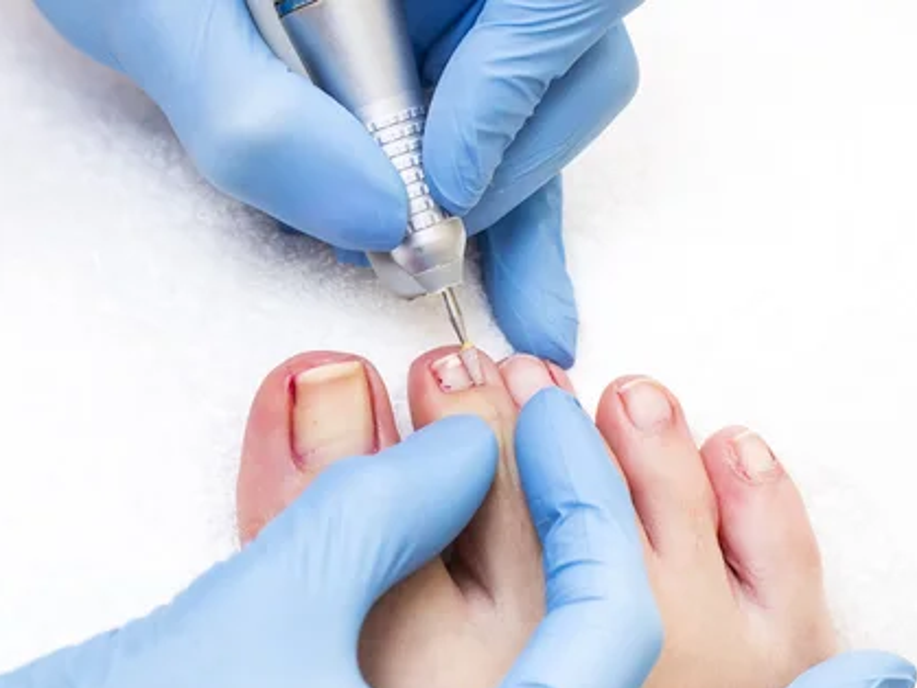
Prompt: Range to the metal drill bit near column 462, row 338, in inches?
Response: 12.2 inches

